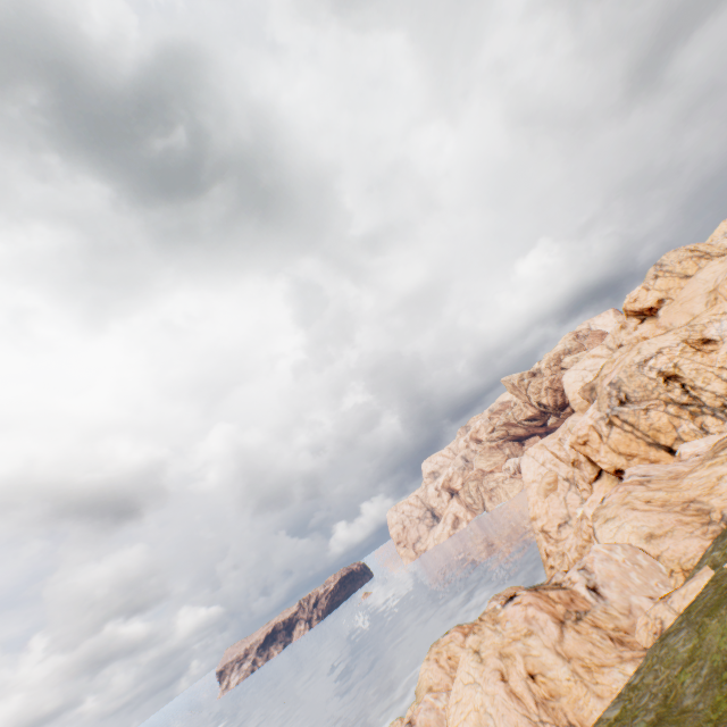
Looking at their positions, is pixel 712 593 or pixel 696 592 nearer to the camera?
pixel 712 593

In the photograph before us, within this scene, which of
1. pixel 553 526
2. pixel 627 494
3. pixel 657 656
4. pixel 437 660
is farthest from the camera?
pixel 553 526

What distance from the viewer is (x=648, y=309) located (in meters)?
65.1

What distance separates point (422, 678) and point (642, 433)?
135 feet

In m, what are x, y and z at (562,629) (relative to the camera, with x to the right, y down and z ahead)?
(11.67, 15.60, 21.28)

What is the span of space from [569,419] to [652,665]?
194 ft

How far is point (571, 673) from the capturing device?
19281mm

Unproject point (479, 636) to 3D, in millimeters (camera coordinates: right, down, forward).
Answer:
(7407, 17380, 23125)

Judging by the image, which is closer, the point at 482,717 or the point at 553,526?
the point at 482,717

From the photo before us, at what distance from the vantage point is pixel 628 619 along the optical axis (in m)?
21.4

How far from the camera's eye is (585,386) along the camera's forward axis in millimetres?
68375

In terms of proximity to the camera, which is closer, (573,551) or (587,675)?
(587,675)

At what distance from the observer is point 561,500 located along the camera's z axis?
72.6 metres

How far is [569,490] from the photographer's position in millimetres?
71312

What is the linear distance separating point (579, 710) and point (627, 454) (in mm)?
41983

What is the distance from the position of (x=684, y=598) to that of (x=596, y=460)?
38.7 metres

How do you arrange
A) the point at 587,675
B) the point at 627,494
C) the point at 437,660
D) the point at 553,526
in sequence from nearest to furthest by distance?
the point at 587,675
the point at 627,494
the point at 437,660
the point at 553,526

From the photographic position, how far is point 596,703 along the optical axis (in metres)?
17.8

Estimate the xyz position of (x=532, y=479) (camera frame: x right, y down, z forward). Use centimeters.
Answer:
(3683, 2542, 7938)

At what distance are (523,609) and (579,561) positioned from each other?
21.3ft

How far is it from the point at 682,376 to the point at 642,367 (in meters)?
4.21

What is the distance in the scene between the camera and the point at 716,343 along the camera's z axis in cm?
4616

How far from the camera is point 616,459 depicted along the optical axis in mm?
51625
